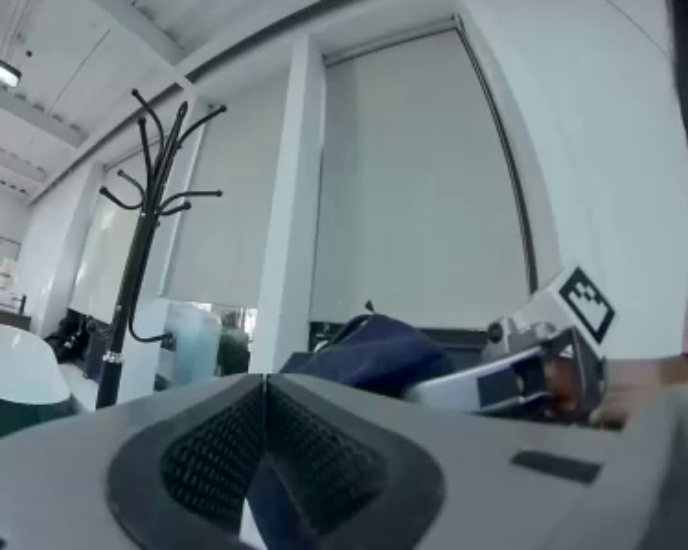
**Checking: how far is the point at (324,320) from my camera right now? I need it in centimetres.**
106

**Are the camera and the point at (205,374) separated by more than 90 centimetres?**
yep

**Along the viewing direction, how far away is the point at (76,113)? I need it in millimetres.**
1648

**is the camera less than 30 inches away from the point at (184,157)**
nope

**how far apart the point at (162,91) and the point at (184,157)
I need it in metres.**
0.74

